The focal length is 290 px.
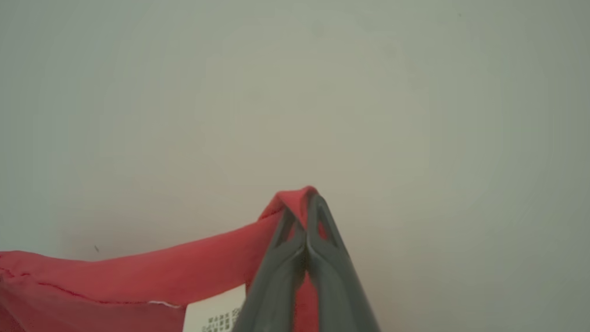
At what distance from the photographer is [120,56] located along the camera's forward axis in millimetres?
354

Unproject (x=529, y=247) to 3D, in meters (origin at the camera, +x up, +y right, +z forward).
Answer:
(-0.065, 0.188, 0.205)

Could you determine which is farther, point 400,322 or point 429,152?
point 400,322

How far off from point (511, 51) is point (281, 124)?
7.92 inches

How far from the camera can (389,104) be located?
240mm

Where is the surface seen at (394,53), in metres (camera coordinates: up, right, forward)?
(0.094, 0.084, 0.243)

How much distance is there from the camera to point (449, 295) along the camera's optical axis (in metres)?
0.253

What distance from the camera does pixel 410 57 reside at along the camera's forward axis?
0.774 ft

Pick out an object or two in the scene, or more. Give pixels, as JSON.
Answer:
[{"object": "garment", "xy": [120, 291]}]

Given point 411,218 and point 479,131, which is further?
point 411,218

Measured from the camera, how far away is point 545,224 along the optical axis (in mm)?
197

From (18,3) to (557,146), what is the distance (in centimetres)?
59.4

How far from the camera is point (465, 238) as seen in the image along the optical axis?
226mm

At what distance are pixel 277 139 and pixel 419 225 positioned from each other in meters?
0.164

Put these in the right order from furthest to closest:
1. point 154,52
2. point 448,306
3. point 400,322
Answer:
point 154,52, point 400,322, point 448,306

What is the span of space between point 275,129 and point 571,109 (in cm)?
24.4

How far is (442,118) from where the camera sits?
0.722 feet

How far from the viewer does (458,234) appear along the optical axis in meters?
0.228
